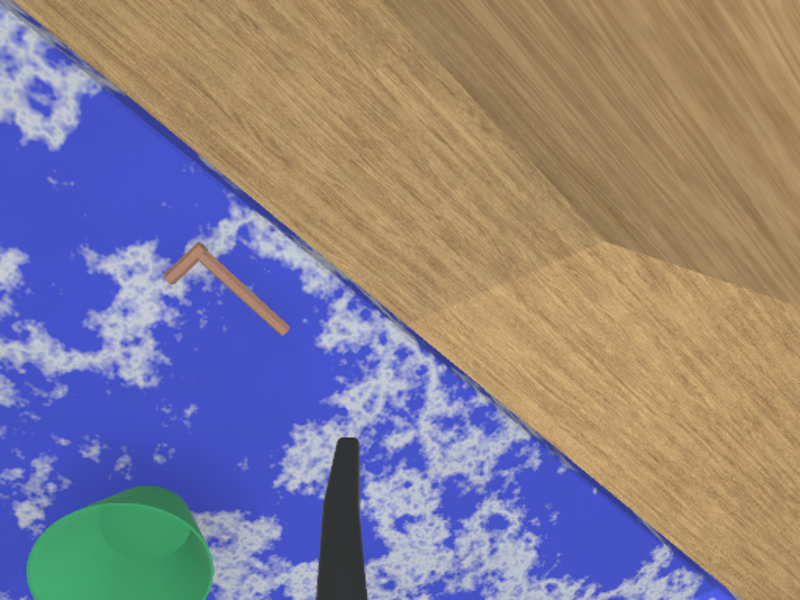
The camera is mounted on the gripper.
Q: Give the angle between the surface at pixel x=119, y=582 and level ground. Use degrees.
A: 62 degrees.
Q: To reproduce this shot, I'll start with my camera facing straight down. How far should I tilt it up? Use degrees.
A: 20 degrees.
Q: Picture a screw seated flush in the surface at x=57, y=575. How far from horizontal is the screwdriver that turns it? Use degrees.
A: 28 degrees.
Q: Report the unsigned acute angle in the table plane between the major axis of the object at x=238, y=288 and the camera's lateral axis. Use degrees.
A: 49 degrees.
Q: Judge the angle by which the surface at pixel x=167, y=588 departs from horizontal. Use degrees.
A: 62 degrees.
